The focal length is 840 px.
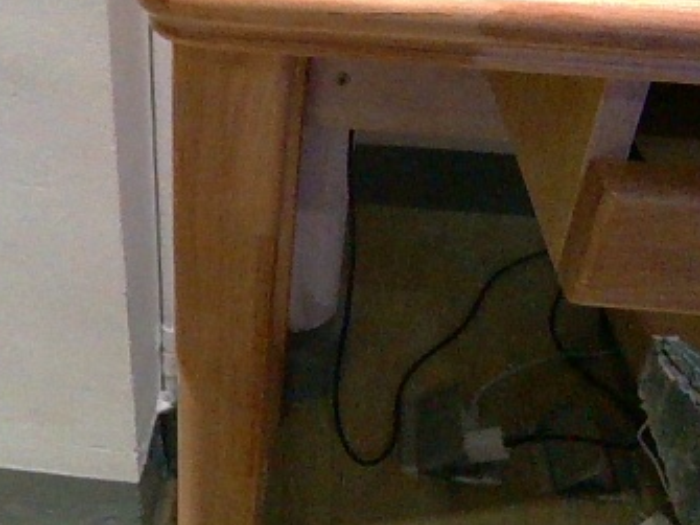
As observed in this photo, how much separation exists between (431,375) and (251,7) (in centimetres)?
103.8

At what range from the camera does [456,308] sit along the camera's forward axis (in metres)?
1.37

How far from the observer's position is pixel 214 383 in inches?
14.10

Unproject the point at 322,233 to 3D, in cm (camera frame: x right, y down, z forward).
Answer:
(-3.3, -3.5, 98.4)

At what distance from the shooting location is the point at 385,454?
1.11m

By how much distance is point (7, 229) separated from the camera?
671mm

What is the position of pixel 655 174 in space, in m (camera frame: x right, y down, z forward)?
(0.099, -0.029, 0.287)

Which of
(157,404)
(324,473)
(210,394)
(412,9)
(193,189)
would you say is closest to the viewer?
(412,9)

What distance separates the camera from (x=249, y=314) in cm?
33.7

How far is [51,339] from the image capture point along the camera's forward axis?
75.0 centimetres

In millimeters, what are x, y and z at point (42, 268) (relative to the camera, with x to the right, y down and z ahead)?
(-265, 6, 697)

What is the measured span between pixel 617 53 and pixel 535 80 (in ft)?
0.17

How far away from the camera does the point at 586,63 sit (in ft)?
0.83

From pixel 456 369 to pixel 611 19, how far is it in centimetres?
104.0

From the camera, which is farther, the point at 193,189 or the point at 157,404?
the point at 157,404

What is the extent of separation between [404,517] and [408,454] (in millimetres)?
101

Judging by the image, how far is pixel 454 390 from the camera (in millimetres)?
1217

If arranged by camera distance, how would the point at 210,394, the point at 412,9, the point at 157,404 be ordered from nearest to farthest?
the point at 412,9, the point at 210,394, the point at 157,404

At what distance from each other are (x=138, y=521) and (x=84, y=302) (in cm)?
30.9

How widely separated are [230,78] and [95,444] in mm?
651

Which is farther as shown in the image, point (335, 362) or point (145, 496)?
point (335, 362)

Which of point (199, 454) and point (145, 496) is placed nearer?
point (199, 454)

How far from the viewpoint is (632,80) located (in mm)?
272
